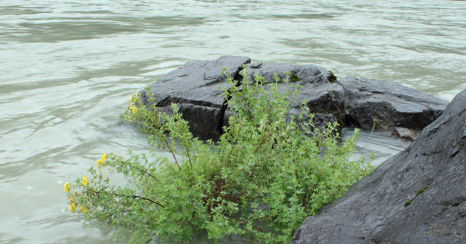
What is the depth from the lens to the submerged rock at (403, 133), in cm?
503.9
